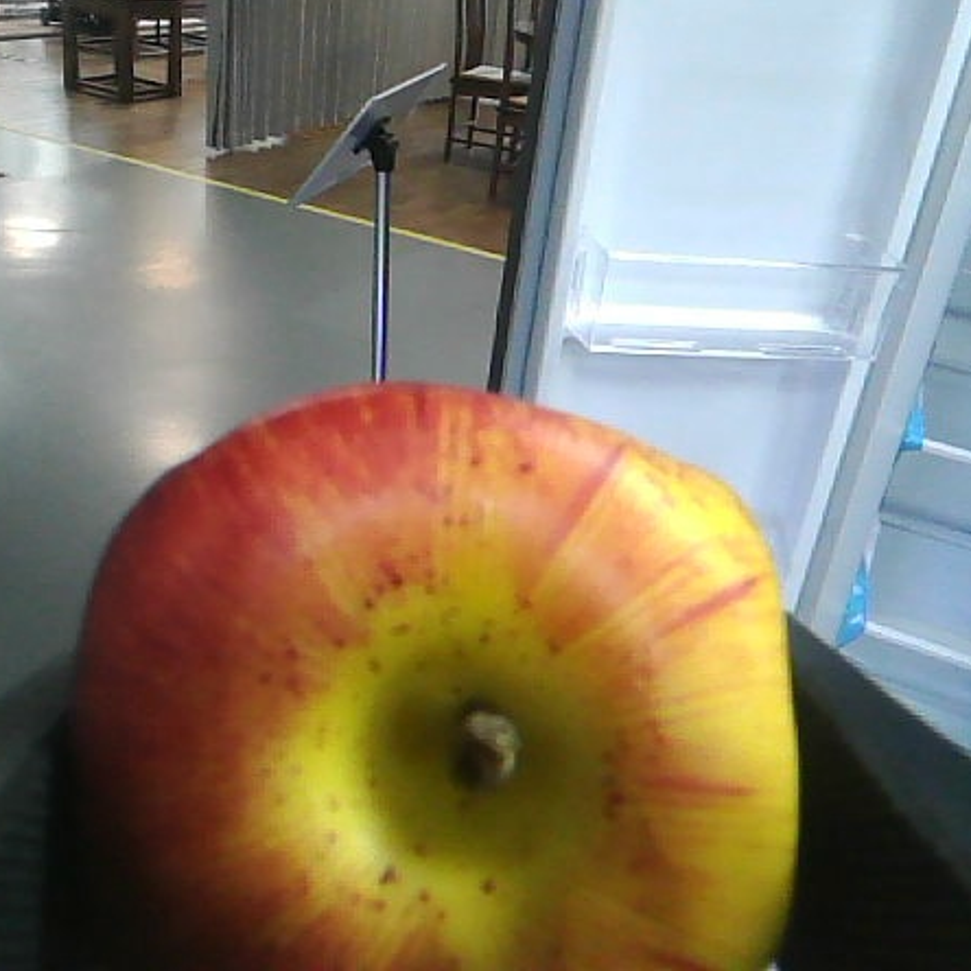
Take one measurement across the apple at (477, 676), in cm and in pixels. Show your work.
Physical span ≈ 6.1 cm
Edges: (77, 676), (788, 676)
Span in the image = 788 - 77 = 711 px
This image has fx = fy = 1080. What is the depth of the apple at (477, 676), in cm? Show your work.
Depth = focal length * physical span / span in the image = 1080 * 6.1 / 711 = 9.3 cm
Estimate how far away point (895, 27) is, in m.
0.893
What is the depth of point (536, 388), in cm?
96.2
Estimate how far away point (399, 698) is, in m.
0.089
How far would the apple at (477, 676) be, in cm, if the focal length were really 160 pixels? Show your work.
Depth = focal length * physical span / span in the image = 160 * 6.1 / 711 = 1.4 cm
